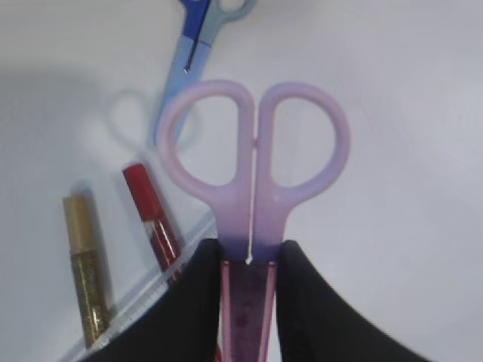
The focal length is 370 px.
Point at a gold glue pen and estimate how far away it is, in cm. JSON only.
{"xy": [87, 271], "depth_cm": 21.1}
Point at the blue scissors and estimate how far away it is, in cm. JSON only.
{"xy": [197, 38], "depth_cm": 23.4}
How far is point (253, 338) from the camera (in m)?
0.13
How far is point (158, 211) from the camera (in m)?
0.22
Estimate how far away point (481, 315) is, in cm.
24.2
